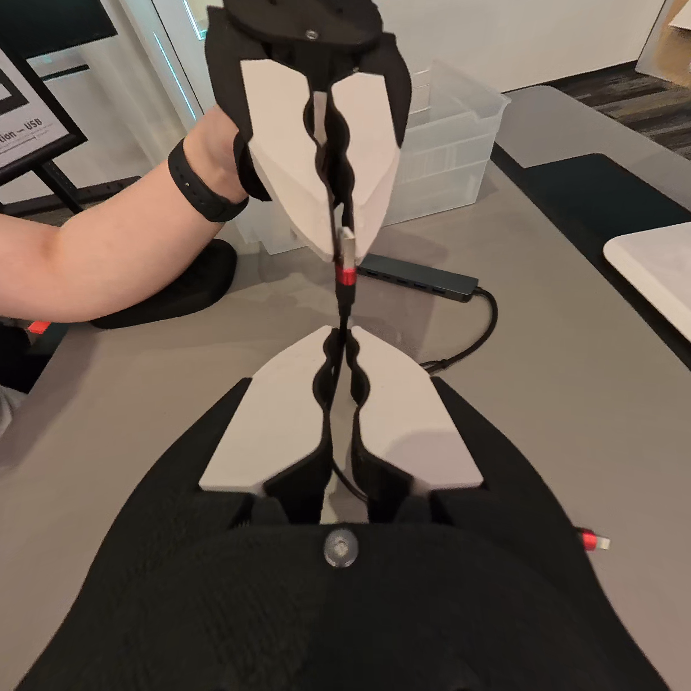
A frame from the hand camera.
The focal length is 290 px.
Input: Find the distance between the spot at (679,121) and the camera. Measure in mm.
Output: 1733 millimetres
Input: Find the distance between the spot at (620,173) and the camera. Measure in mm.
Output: 343 millimetres
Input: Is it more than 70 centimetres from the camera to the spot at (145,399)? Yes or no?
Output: no
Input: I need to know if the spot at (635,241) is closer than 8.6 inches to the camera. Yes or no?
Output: no
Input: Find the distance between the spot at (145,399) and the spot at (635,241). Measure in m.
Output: 0.485 metres
